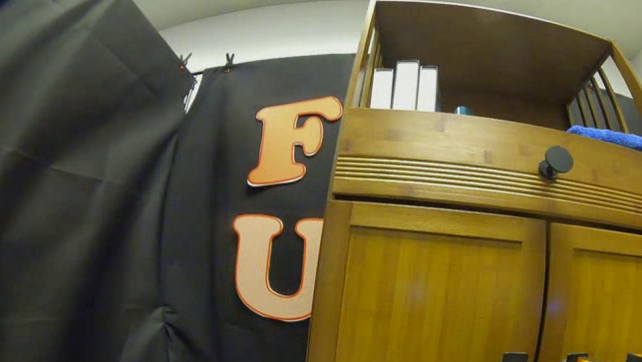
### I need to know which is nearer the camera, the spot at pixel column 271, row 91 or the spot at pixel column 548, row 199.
The spot at pixel column 548, row 199

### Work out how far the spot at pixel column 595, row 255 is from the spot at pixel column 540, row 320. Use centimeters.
11.9 centimetres

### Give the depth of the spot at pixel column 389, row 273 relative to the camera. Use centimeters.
32.6 centimetres

